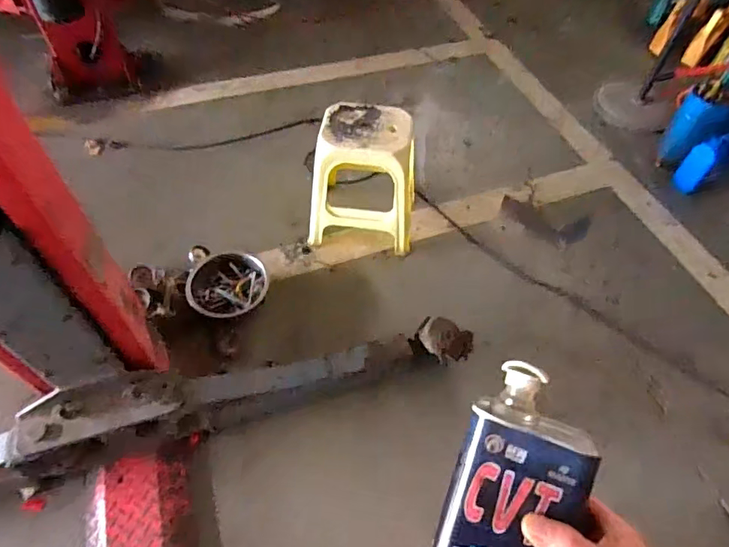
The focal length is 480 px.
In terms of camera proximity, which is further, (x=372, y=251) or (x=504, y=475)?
(x=372, y=251)

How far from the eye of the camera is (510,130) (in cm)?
213.9

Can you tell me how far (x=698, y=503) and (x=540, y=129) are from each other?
1.54 m

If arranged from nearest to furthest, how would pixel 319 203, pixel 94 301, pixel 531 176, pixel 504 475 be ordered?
pixel 504 475, pixel 94 301, pixel 319 203, pixel 531 176

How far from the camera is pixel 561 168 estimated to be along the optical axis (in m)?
2.22

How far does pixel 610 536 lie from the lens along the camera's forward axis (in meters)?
0.37

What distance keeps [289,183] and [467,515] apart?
233.8 cm

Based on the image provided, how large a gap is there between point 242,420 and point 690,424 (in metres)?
1.36

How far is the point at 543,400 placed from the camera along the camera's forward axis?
1665 mm

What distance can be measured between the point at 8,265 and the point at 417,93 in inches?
82.50

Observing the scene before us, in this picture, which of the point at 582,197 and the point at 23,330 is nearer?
the point at 23,330

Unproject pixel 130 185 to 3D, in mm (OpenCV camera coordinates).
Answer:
(-1097, -410, 2250)

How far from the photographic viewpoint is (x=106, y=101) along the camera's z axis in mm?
2347

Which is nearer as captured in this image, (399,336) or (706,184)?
(399,336)

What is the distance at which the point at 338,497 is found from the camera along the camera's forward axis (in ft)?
4.32

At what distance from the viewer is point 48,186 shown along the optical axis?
867 millimetres

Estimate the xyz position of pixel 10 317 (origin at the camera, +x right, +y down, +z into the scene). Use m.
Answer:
(-0.728, 0.090, 0.988)

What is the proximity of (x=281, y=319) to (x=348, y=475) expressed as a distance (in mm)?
539

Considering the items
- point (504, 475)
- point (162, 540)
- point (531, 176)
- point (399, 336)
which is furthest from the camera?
point (531, 176)

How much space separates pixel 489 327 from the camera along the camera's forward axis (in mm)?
1588

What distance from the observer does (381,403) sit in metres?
1.40

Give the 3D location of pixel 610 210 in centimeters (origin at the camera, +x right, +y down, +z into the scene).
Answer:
(101.2, -25.9, 198.1)

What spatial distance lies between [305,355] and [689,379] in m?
1.24
